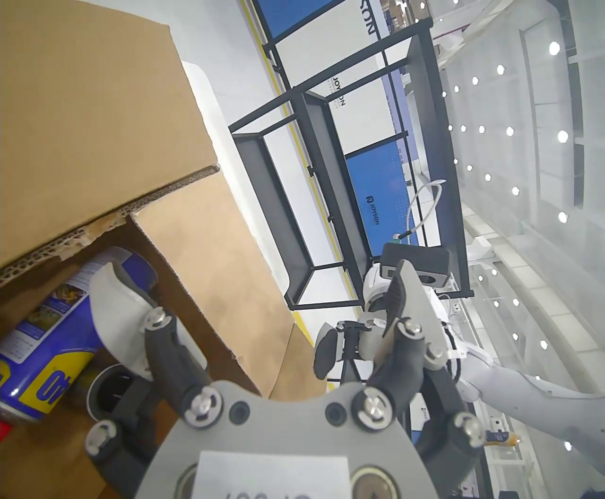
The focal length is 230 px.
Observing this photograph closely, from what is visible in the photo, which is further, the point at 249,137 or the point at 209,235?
the point at 249,137

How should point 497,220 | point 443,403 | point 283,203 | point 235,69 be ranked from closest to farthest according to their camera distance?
point 443,403 < point 283,203 < point 235,69 < point 497,220

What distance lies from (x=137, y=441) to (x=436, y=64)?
0.763 m

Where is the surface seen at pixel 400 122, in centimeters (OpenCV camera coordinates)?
(114.6, -135.8, 227.8)

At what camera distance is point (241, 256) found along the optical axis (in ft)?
0.796

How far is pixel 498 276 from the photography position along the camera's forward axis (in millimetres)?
4502

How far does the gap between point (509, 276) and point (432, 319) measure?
604.9 cm

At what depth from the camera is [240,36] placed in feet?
6.367

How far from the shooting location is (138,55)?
0.150m

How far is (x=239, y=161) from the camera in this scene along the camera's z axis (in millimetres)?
561

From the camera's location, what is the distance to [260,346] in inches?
9.53

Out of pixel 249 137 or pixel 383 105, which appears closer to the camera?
pixel 249 137

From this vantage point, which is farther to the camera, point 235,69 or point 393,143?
point 393,143

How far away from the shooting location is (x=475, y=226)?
4.915 meters

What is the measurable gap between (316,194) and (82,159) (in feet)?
9.963

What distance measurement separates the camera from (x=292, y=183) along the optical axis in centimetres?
246.2

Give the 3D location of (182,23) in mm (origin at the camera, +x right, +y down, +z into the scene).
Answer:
(-687, -1472, 1333)

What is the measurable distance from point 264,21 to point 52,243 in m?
3.118

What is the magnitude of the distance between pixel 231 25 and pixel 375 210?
7.728 ft

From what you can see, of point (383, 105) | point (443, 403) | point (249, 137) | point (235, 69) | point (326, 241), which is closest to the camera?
point (443, 403)

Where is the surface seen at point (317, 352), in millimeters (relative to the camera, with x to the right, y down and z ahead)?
(30, 106, 240)

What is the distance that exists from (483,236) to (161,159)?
6.273m

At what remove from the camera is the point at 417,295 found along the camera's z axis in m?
0.098
